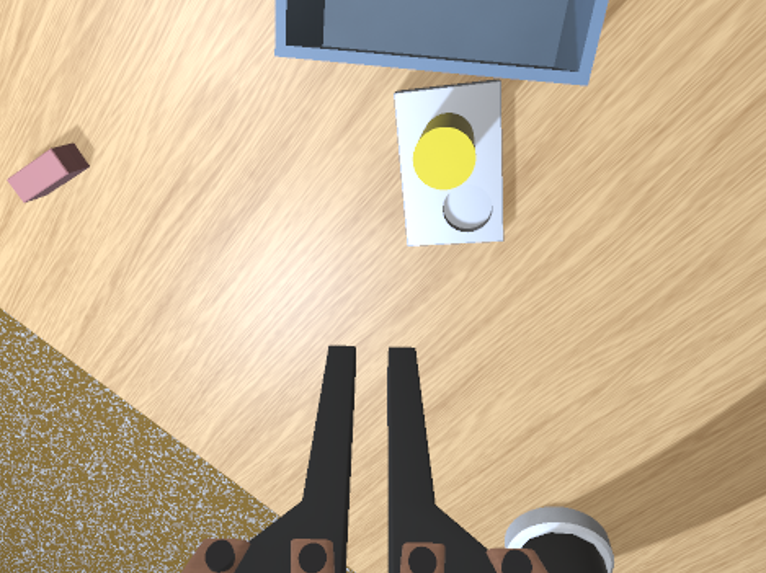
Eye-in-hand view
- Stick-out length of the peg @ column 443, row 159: 2.6 inches
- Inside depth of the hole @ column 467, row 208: 0.3 inches
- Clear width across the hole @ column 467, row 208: 1.3 inches
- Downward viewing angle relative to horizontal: 65°
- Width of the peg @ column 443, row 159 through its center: 1.3 inches
